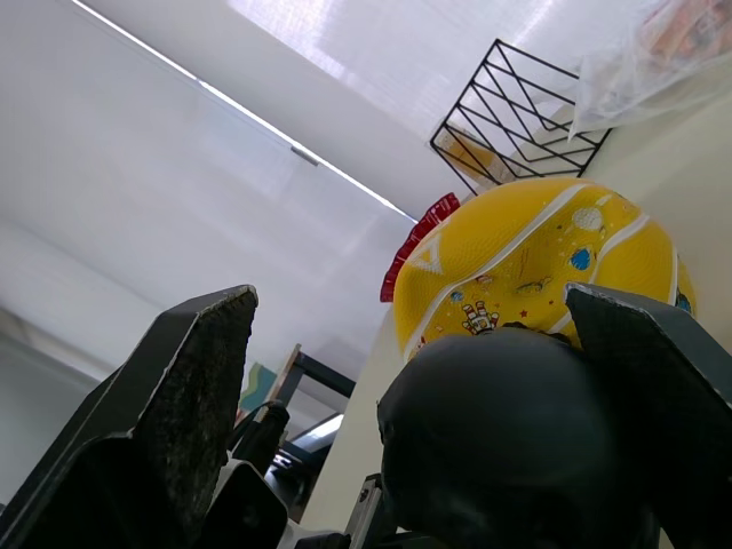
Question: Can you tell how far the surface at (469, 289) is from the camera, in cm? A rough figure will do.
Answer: ~26cm

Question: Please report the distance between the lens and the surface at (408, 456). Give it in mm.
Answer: ~71mm

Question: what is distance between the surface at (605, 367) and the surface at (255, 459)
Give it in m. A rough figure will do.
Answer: ~0.15m

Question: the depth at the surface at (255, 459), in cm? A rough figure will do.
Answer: ~18cm

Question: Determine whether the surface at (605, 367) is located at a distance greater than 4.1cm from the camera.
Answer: yep

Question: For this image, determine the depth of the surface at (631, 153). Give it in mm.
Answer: ~420mm

